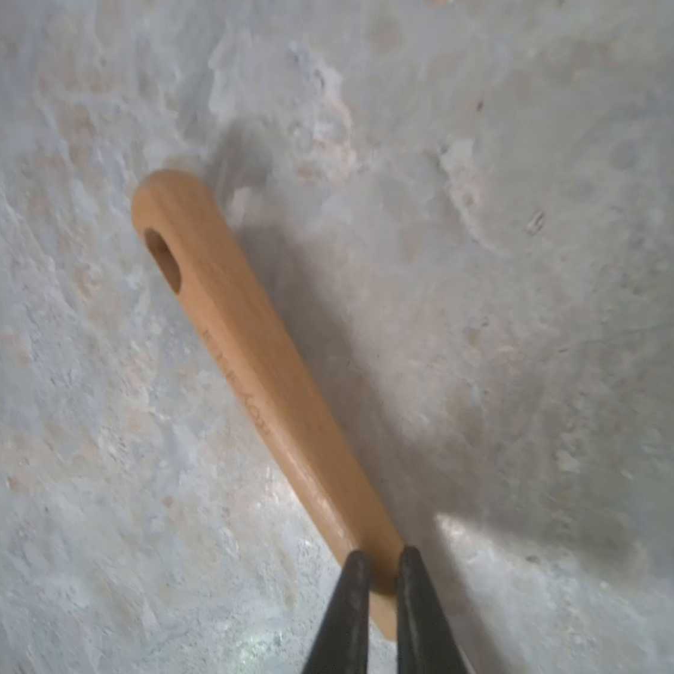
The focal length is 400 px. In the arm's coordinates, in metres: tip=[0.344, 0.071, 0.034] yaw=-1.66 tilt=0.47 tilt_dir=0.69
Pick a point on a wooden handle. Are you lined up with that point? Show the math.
Wooden handle: at (181, 227)
Spot straight below the gripper: (382, 566)
Error right in the picture ≈ -0.049 m
Error up in the picture ≈ 0.073 m
Picture right, in the arm's axes = (cos(yaw), sin(yaw)) = (cos(-1.66), sin(-1.66)) = (-0.089, -0.996)
Picture up, in the arm's axes = (-sin(yaw), cos(yaw)) = (0.996, -0.089)
Move = error right × picture right + error up × picture up = -0.049 × (-0.089, -0.996) + 0.073 × (0.996, -0.089) = (0.077, 0.042) m
Target = tip + move = (0.344, 0.071) + (0.077, 0.042) = (0.421, 0.113) m
Length of the move = √(0.077² + 0.042²) = 0.088 m
Lined up (within 0.02 m)? 0.088 ≥ 0.02, so no
